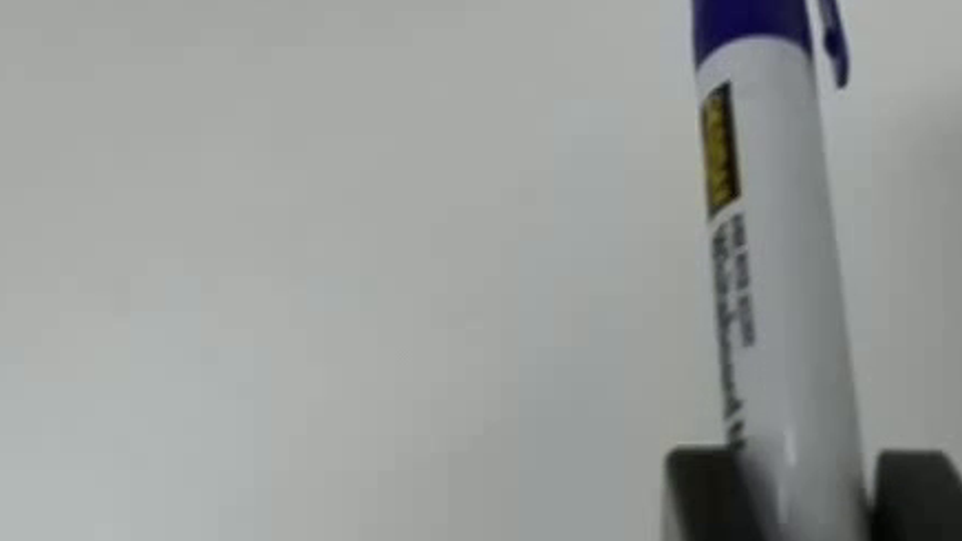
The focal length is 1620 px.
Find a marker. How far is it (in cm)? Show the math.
Location: (784, 235)
Edge pixels: (714, 321), (846, 311)
Size in pixels = √((846 − 714)² + (321 − 311)²) = 132 px
True size ≈ 1.5 cm
Distance from the camera = focal length × true size / size in pixels = 1620 × 1.5 / 132 = 18.4 cm
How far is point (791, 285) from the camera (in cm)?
17.8
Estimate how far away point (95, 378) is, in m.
0.392
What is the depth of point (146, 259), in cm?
38.6
